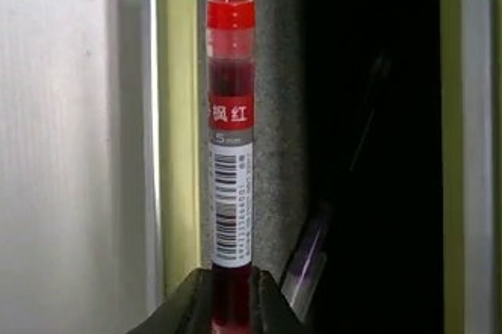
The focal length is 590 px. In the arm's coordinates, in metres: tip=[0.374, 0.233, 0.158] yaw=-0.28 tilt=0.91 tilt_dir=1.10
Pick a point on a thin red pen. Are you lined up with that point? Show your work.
Thin red pen: at (230, 151)
Going straight down, the gripper lands at: (230, 284)
Error right in the image ≈ -0.007 m
Error up in the image ≈ 0.030 m
Image right, in the arm's axes = (cos(yaw), sin(yaw)) = (cos(-0.28), sin(-0.28)) = (0.961, -0.276)
Image up, in the arm's axes = (-sin(yaw), cos(yaw)) = (0.276, 0.961)
Move = error right × image right + error up × image up = -0.007 × (0.961, -0.276) + 0.030 × (0.276, 0.961) = (0.002, 0.031) m
Goal = tip + move = (0.374, 0.233) + (0.002, 0.031) = (0.376, 0.264) m
Distance to move = √(0.002² + 0.031²) = 0.031 m
Lined up (within 0.02 m)? 0.031 ≥ 0.02, so no
